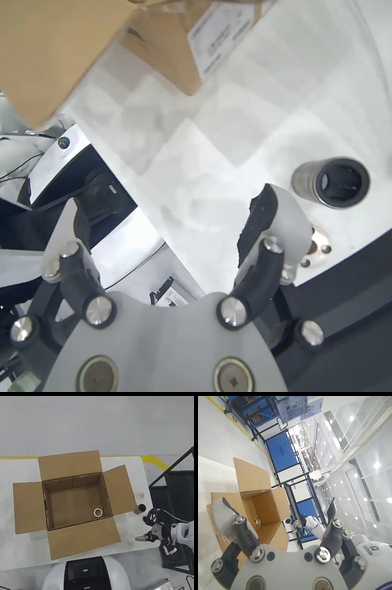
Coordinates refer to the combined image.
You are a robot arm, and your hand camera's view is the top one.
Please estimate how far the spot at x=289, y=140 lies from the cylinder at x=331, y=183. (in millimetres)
75 mm.
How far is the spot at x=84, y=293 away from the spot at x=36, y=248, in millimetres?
644 mm.
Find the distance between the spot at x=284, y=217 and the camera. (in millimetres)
89 mm.
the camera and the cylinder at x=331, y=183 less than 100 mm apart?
No.
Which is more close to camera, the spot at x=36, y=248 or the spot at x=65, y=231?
The spot at x=65, y=231.
